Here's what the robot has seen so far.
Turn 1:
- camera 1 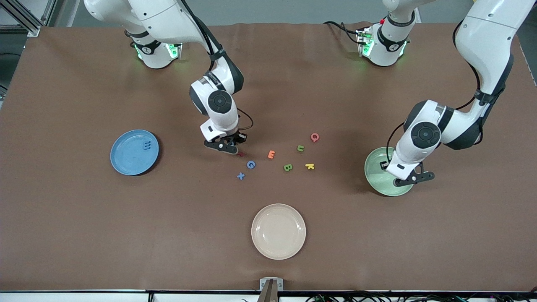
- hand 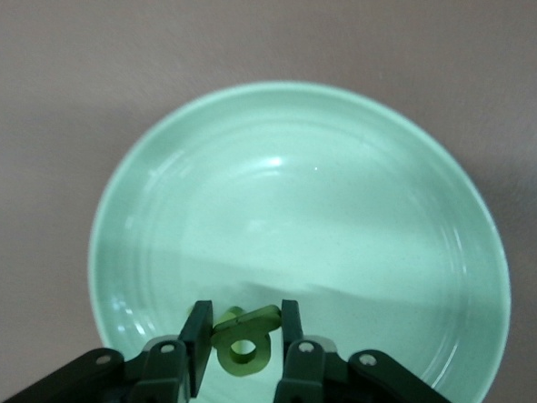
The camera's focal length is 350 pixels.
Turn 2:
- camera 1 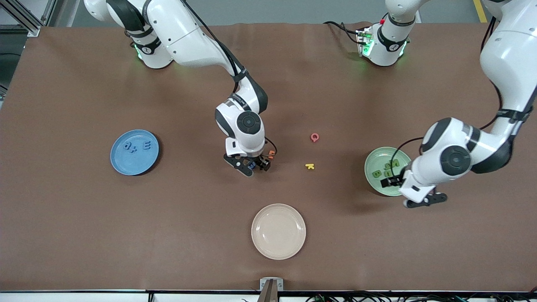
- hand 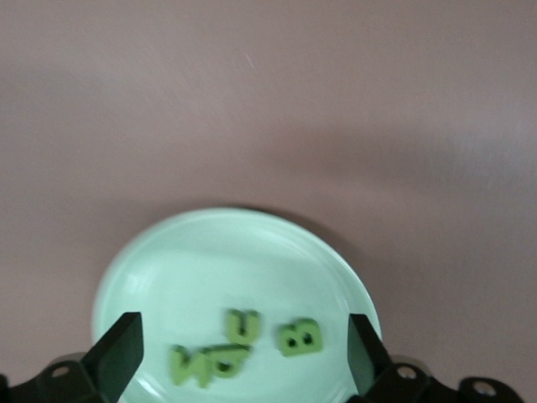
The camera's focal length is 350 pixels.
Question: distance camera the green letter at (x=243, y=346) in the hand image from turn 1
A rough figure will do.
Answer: 17 centimeters.

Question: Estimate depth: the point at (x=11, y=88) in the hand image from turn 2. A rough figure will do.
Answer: 24 centimeters.

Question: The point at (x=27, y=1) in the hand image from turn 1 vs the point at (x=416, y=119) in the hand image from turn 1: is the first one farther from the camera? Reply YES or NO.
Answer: YES.

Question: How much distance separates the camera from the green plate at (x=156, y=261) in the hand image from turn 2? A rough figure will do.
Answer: 25 centimeters.

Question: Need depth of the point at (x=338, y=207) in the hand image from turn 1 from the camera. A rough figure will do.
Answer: 18 centimeters.

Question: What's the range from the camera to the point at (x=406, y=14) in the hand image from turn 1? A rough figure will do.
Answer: 16 centimeters.

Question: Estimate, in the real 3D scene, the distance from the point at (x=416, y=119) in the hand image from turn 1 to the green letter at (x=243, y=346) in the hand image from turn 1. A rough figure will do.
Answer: 14 centimeters.

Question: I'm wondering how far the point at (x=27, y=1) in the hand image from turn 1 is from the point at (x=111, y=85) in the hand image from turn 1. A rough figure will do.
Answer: 7 centimeters.

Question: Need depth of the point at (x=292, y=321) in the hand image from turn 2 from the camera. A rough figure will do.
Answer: 26 centimeters.

